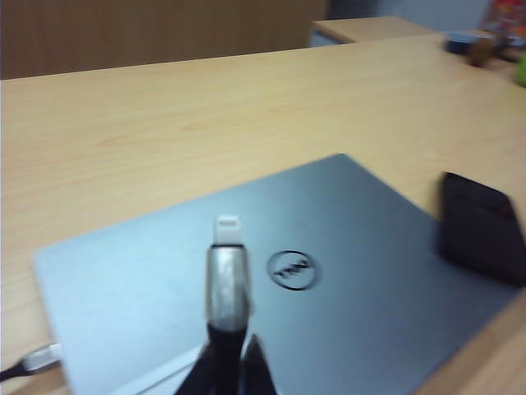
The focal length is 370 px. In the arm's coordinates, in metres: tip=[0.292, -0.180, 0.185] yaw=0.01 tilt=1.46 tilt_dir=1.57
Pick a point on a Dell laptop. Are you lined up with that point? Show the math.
Dell laptop: pixel (271, 280)
Going straight down, the gripper lands at: (233, 348)
Gap right in the picture ≈ 0.019 m
Gap up in the picture ≈ 0.142 m
Picture right, in the arm's axes = (cos(yaw), sin(yaw)) = (cos(0.01), sin(0.01)) = (1.000, 0.010)
Picture up, in the arm's axes = (-sin(yaw), cos(yaw)) = (-0.010, 1.000)
Move = gap right × picture right + gap up × picture up = 0.019 × (1.000, 0.010) + 0.142 × (-0.010, 1.000) = (0.018, 0.142) m
Goal = tip + move = (0.292, -0.180) + (0.018, 0.142) = (0.310, -0.038) m
Length of the move = √(0.018² + 0.142²) = 0.143 m
Lined up (within 0.02 m)? 0.143 ≥ 0.02, so no
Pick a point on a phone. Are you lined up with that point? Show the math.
Phone: pixel (481, 226)
Going straight down, the gripper lands at: (233, 348)
Gap right in the picture ≈ 0.219 m
Gap up in the picture ≈ 0.225 m
Picture right, in the arm's axes = (cos(yaw), sin(yaw)) = (cos(0.01), sin(0.01)) = (1.000, 0.010)
Picture up, in the arm's axes = (-sin(yaw), cos(yaw)) = (-0.010, 1.000)
Move = gap right × picture right + gap up × picture up = 0.219 × (1.000, 0.010) + 0.225 × (-0.010, 1.000) = (0.217, 0.227) m
Goal = tip + move = (0.292, -0.180) + (0.217, 0.227) = (0.509, 0.047) m
Length of the move = √(0.217² + 0.227²) = 0.314 m
Lined up (within 0.02 m)? 0.314 ≥ 0.02, so no
